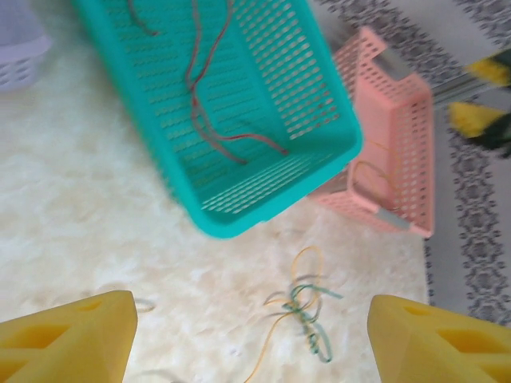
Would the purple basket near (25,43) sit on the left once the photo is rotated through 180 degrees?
no
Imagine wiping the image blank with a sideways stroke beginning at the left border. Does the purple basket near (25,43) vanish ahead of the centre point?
yes
